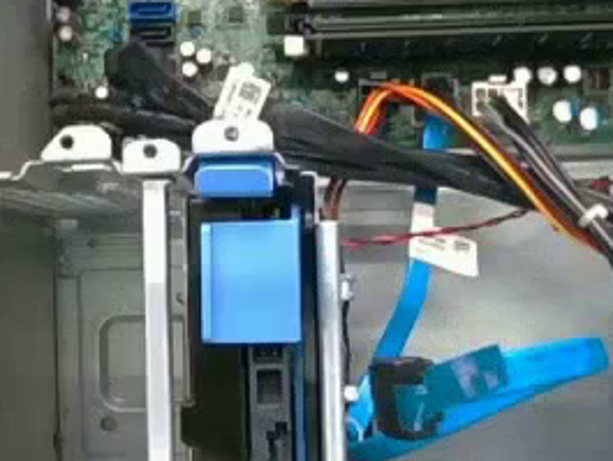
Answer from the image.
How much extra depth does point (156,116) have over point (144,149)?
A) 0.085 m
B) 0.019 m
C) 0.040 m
A
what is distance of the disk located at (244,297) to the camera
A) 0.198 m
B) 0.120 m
A
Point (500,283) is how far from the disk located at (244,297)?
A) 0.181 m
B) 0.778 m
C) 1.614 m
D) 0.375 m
A
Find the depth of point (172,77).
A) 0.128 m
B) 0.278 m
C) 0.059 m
B
